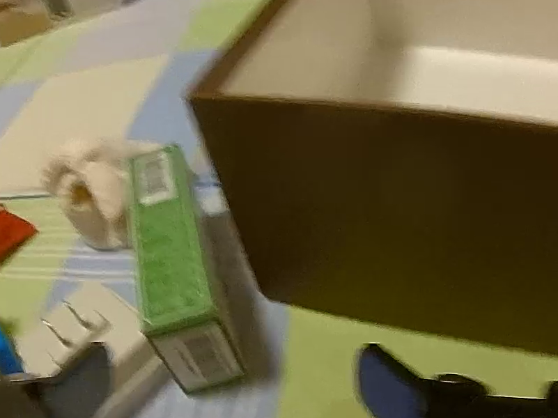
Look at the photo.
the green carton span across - 0.032 m
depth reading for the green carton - 0.197 m
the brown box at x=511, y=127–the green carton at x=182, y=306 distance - 0.132 m
